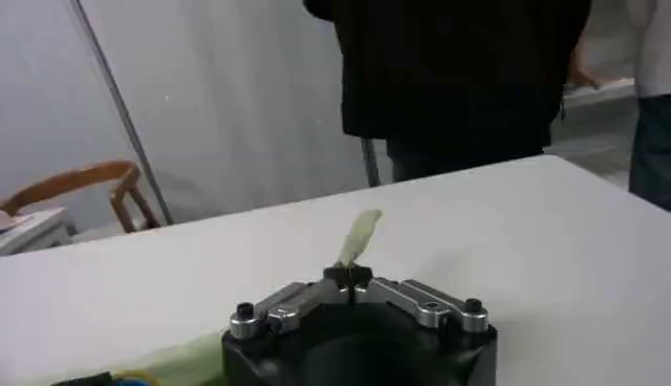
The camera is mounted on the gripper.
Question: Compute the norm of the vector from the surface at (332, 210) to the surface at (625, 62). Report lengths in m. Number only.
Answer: 1.54

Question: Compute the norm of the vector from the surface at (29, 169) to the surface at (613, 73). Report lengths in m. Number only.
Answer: 2.93

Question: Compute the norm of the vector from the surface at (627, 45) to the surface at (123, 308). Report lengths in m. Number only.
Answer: 1.95

